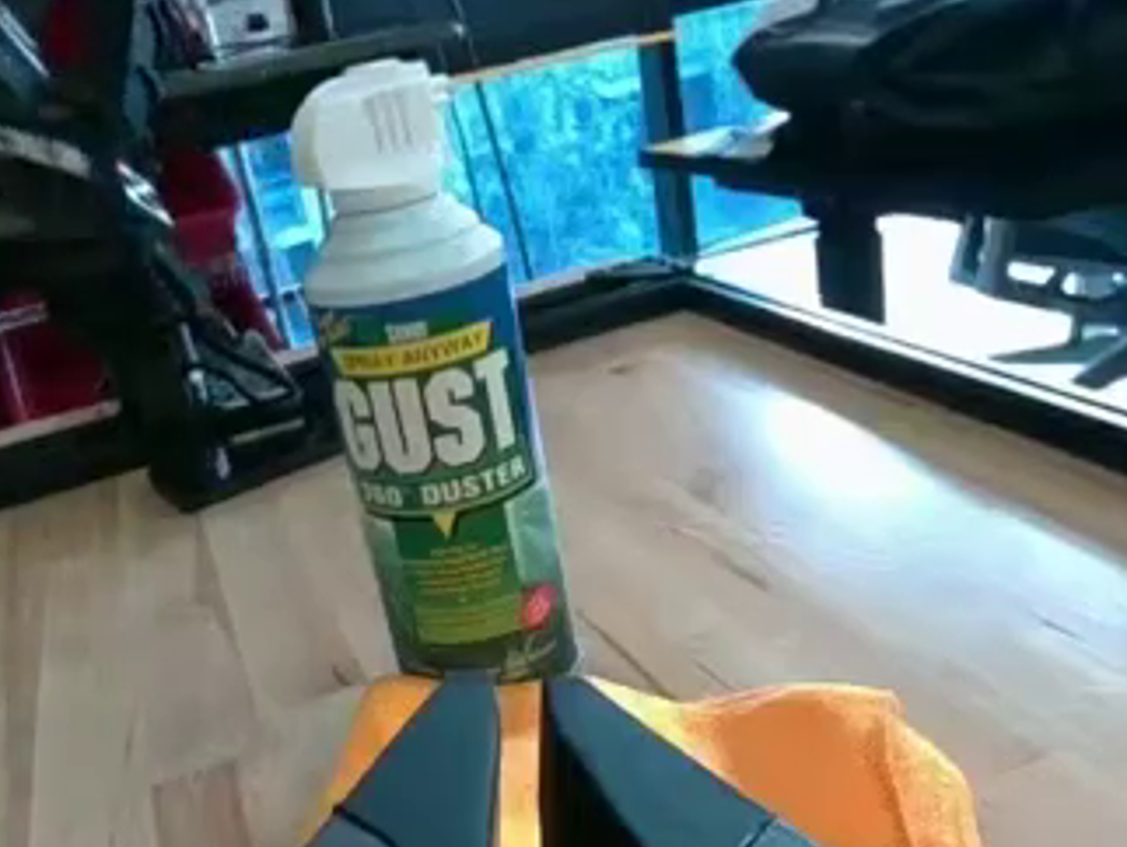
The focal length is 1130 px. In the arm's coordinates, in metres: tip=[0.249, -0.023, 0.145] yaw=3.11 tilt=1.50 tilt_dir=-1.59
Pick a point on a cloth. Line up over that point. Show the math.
Cloth: at (799, 775)
Where the gripper would land: below the picture
Gap right in the picture ≈ 0.063 m
Gap up in the picture ≈ 0.162 m
Picture right, in the arm's axes = (cos(yaw), sin(yaw)) = (cos(3.11), sin(3.11)) = (-1.000, 0.032)
Picture up, in the arm's axes = (-sin(yaw), cos(yaw)) = (-0.032, -1.000)
Move = gap right × picture right + gap up × picture up = 0.063 × (-1.000, 0.032) + 0.162 × (-0.032, -1.000) = (-0.068, -0.160) m
Target = tip + move = (0.249, -0.023) + (-0.068, -0.160) = (0.181, -0.183) m
Length of the move = √((-0.068)² + (-0.160)²) = 0.174 m
Lined up to begin with (within 0.02 m)? 0.174 ≥ 0.02, so no
